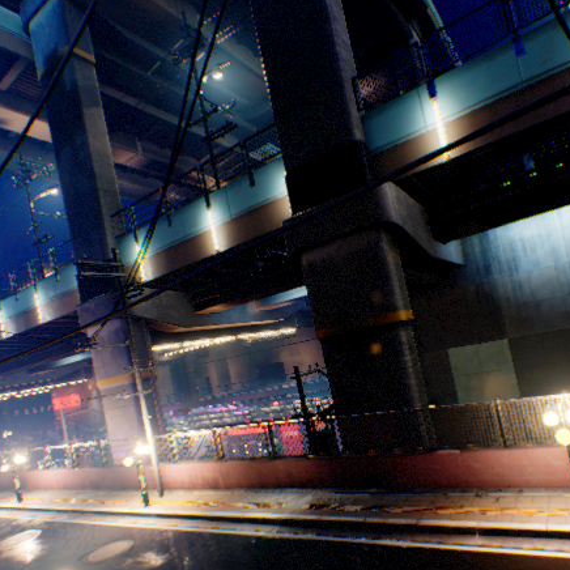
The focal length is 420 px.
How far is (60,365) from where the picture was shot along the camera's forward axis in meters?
43.2

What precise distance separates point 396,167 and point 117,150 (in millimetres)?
28711

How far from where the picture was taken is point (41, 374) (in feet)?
156

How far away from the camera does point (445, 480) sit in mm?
10462

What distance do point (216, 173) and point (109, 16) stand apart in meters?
12.8

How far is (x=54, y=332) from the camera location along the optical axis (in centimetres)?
3179

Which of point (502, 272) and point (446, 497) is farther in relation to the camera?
point (502, 272)

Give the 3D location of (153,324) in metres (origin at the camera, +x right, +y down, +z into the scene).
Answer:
(-6.86, 2.25, 22.88)

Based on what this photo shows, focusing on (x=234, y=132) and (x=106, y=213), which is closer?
(x=106, y=213)

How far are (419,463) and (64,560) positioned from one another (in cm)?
1095

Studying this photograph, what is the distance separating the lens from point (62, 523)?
16.3m

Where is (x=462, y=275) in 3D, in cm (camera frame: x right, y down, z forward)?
(916, -45, 2091)

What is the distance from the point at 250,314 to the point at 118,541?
16720mm

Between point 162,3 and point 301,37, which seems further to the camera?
point 162,3

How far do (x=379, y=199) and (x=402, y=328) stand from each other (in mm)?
4225

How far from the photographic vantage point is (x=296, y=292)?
27.0 metres

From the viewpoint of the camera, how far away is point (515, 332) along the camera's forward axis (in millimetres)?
19307

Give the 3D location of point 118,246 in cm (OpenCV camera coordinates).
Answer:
(-836, -181, 2261)

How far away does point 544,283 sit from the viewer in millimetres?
18687

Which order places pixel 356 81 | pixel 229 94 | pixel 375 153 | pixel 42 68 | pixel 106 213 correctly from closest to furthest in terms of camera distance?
1. pixel 375 153
2. pixel 356 81
3. pixel 106 213
4. pixel 42 68
5. pixel 229 94

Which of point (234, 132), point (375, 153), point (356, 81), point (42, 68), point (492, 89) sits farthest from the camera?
point (234, 132)

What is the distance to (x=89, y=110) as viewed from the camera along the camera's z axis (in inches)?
932

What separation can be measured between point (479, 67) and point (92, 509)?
817 inches
